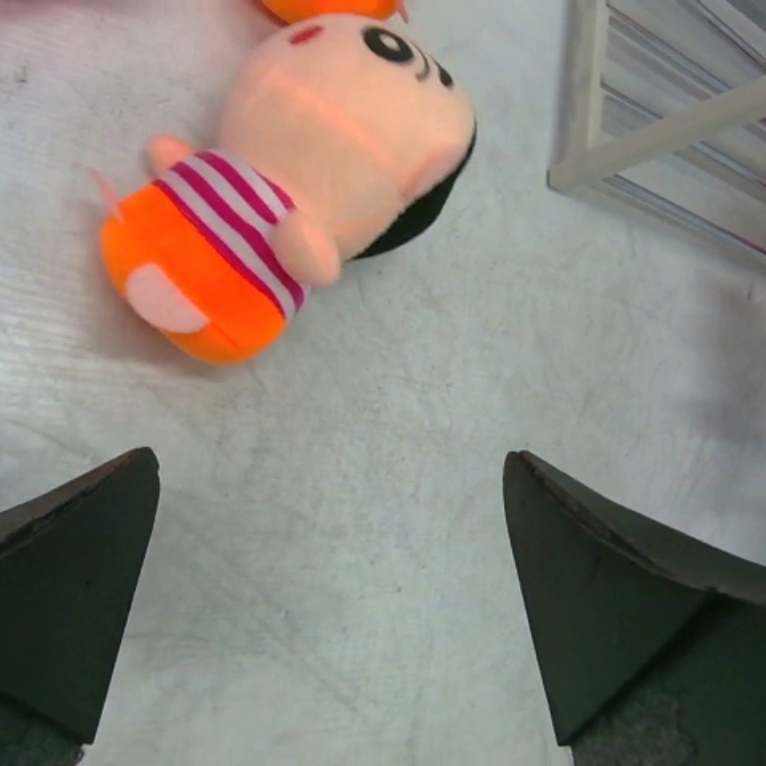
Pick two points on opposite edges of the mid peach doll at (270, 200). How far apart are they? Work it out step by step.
Real size ≈ 15.6 cm
Edges: (141, 315), (431, 58)
Size in pixels = √((431 − 141)² + (315 − 58)²) = 387 px
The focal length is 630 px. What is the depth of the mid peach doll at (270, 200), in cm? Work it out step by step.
Depth = focal length × real size / size in pixels = 630 × 15.6 / 387 = 25.4 cm
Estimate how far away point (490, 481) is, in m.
0.394
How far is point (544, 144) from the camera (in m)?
0.426
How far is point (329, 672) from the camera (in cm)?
33.4
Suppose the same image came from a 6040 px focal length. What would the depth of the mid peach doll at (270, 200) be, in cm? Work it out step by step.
Depth = focal length × real size / size in pixels = 6040 × 15.6 / 387 = 243.5 cm
